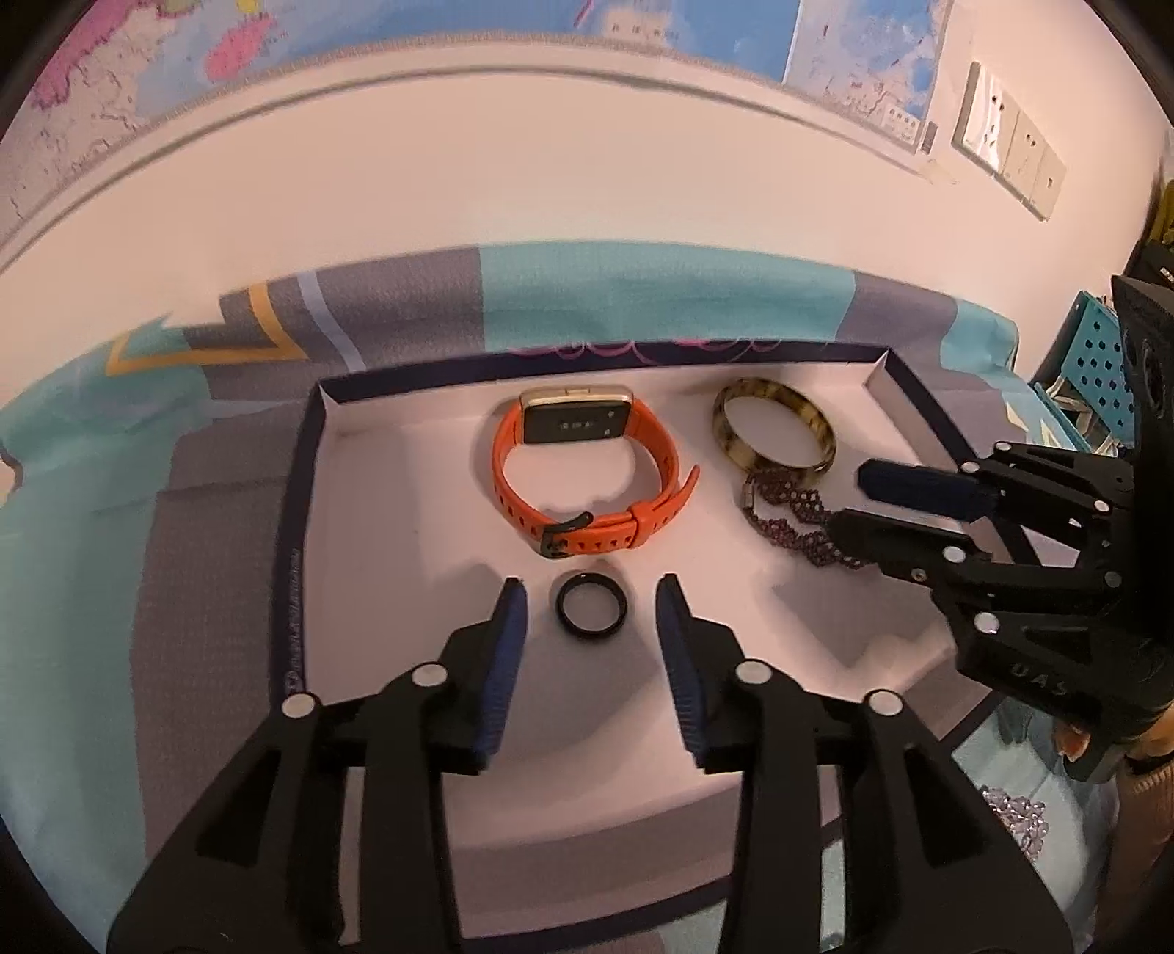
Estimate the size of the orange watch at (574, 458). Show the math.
Real size ≈ 6.7 cm
Edges: (521, 396), (644, 541)
Size in the image = √((644 − 521)² + (541 − 396)²) = 190 px
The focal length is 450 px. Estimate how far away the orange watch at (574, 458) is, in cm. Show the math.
Distance from the camera = focal length × real size / size in the image = 450 × 6.7 / 190 = 15.9 cm
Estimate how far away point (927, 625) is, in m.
0.143
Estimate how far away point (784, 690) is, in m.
0.071
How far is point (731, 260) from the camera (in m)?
0.237
